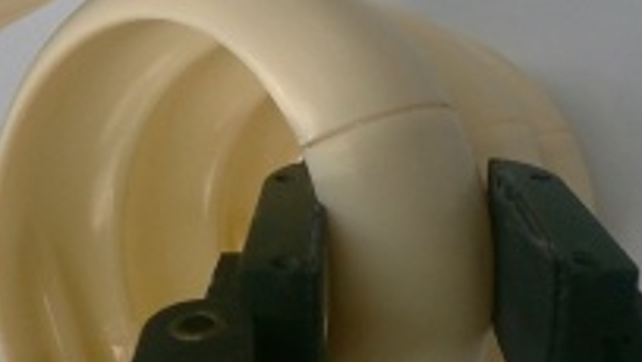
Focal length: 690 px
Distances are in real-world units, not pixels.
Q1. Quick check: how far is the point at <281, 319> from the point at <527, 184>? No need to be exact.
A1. around 4 centimetres

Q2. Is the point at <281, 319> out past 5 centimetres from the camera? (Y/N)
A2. Y

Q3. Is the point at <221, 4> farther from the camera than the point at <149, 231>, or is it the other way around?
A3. the point at <149, 231>

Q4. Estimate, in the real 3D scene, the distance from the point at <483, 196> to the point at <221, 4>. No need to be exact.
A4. around 4 centimetres

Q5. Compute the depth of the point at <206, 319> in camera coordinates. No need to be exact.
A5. around 7 centimetres

